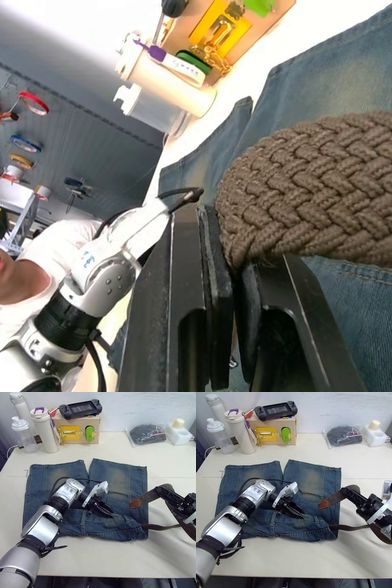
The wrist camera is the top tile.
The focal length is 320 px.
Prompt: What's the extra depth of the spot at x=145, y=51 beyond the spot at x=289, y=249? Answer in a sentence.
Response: The depth offset of the spot at x=145, y=51 relative to the spot at x=289, y=249 is 52.0 centimeters.

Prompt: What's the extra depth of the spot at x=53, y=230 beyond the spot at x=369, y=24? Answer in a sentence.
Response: The depth offset of the spot at x=53, y=230 relative to the spot at x=369, y=24 is 61.0 centimeters.

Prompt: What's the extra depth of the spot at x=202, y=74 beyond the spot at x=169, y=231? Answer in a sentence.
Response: The depth offset of the spot at x=202, y=74 relative to the spot at x=169, y=231 is 53.8 centimeters.

